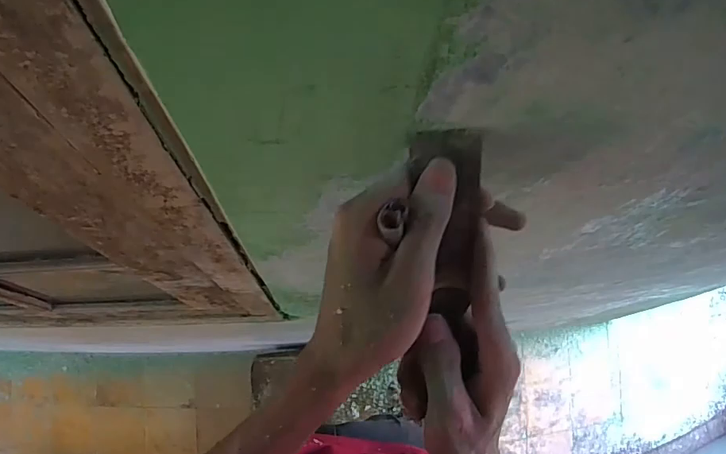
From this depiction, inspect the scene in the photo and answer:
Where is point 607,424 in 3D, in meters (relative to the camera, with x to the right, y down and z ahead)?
(1.008, 0.746, 1.650)

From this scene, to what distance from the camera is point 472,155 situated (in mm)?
239

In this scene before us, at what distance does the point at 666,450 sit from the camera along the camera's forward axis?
5.300ft

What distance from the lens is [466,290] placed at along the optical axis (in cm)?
26.9

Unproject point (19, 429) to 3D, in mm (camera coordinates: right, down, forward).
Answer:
(-1263, 765, 1381)

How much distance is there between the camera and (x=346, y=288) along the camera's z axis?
0.799 ft

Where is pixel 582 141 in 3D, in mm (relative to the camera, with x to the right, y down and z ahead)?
(126, -49, 254)

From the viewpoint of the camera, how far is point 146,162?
0.764 feet

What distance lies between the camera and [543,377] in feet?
5.534

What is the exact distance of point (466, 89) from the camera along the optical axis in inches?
7.90

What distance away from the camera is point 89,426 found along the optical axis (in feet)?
4.766

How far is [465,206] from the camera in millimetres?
251
